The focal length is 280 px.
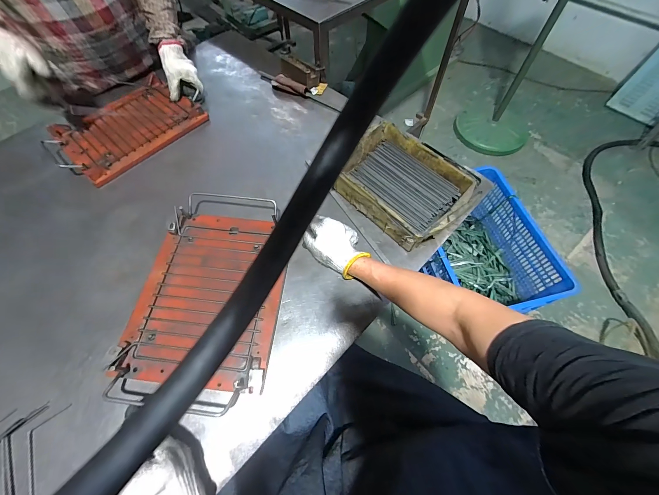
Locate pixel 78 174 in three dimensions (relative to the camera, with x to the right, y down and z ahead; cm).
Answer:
(-57.5, -16.6, 63.3)

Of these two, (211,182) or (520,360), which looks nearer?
(520,360)

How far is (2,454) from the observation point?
391mm

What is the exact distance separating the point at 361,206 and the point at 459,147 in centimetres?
138.4

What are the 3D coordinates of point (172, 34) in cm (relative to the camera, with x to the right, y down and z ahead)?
(-38.6, -52.2, 68.0)

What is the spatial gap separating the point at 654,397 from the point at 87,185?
2.919ft

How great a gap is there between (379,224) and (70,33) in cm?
82.6

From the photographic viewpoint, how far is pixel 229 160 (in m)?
0.636

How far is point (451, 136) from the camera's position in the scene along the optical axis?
1.704m

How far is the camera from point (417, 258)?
52.9 centimetres

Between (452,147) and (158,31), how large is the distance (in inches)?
60.24

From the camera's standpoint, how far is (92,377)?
43.2 cm

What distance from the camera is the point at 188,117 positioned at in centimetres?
69.5

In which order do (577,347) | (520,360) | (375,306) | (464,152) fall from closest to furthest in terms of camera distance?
(577,347)
(520,360)
(375,306)
(464,152)

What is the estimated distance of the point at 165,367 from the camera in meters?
0.432

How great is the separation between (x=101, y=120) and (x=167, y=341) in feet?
2.036

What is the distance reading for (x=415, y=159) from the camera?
585mm

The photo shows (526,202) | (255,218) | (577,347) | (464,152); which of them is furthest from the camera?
(464,152)

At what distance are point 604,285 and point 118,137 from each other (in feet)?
5.966

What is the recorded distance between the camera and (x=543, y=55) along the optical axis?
1.884 metres

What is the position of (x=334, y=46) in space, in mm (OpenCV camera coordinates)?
(35, -1473, 2036)

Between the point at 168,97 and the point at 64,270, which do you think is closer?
the point at 64,270

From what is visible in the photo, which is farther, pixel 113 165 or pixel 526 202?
pixel 526 202
